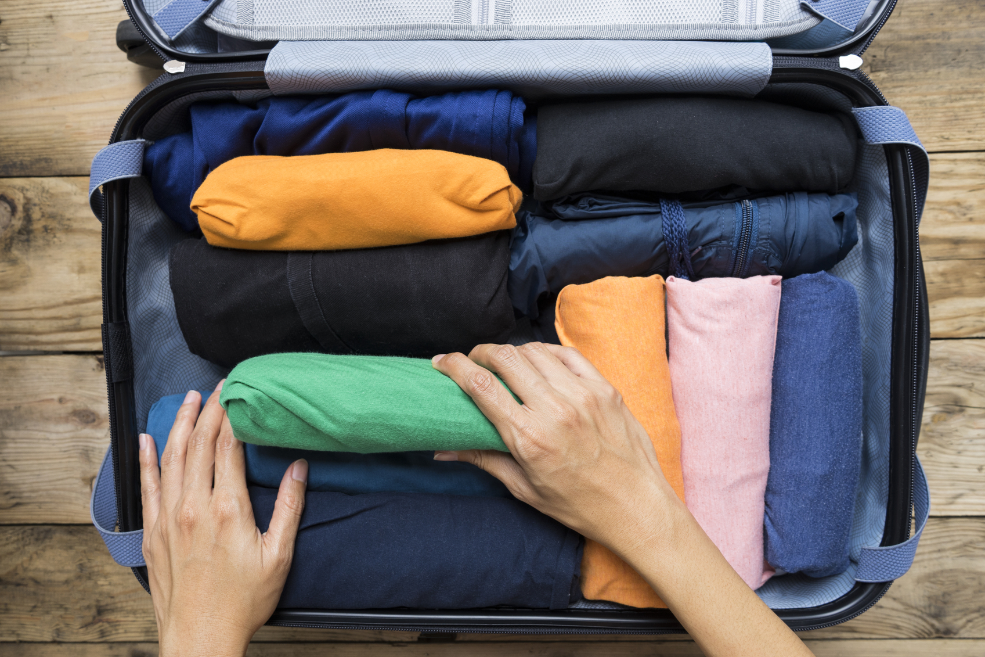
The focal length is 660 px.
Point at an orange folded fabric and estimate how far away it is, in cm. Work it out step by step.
Pixel: (354, 199)
Edges: (191, 205), (519, 193)
Size in pixels = √((519 - 191)² + (205 - 193)²) = 328 px
Real size ≈ 20.9 cm
Distance = focal length · real size / size in pixels = 660 · 20.9 / 328 = 42.1 cm
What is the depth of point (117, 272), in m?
0.47
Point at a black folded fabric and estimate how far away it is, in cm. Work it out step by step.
Pixel: (344, 299)
Edges: (175, 302), (507, 293)
Size in pixels = √((507 - 175)² + (302 - 293)²) = 332 px
Real size ≈ 22.2 cm
Distance = focal length · real size / size in pixels = 660 · 22.2 / 332 = 44.1 cm
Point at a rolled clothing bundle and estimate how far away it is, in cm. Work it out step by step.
Pixel: (339, 133)
Edges: (144, 154), (534, 118)
Size in pixels = √((534 - 144)² + (154 - 118)²) = 392 px
Real size ≈ 26.5 cm
Distance = focal length · real size / size in pixels = 660 · 26.5 / 392 = 44.6 cm
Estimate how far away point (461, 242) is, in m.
0.44
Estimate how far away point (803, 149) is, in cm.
43.8
